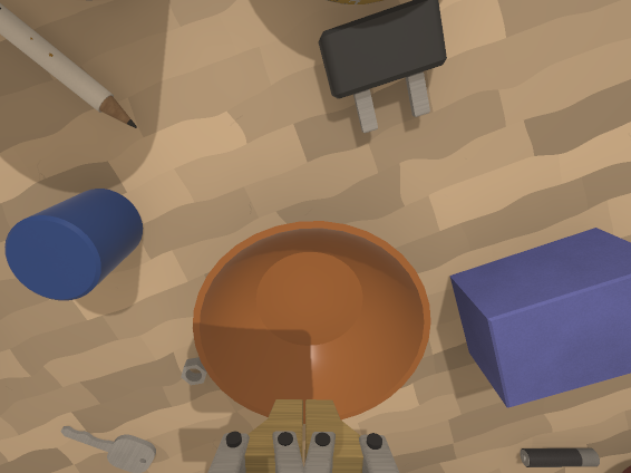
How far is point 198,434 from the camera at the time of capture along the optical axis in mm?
227

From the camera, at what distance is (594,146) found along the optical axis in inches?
7.06

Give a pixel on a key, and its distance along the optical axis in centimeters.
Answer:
(119, 450), 22.4 centimeters

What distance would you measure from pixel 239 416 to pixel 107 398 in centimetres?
7.8

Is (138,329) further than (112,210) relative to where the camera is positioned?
Yes

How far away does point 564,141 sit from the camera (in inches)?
6.99

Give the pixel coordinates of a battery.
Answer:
[560, 457]

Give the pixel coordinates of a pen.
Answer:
(36, 47)

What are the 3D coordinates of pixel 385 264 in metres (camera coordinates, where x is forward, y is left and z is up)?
(0.172, -0.031, -0.013)

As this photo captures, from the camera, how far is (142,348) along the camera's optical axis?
203 millimetres

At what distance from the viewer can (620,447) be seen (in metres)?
0.248

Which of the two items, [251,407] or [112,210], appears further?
[251,407]

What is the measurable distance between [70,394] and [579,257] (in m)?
0.276

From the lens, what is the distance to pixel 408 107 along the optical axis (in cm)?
16.9

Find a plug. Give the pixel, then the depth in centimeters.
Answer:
(385,55), 14.6 centimeters

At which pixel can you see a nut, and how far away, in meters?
[191, 375], 0.208 meters

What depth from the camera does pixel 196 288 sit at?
193 millimetres

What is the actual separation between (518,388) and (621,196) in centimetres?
10.5

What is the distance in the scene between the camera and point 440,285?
200 millimetres

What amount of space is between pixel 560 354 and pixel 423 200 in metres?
0.088

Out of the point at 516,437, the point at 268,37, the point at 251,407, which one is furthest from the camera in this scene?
the point at 516,437

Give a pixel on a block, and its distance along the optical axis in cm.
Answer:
[561, 315], 15.9 cm

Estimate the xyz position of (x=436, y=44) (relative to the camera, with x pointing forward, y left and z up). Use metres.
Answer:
(0.146, -0.045, 0.072)
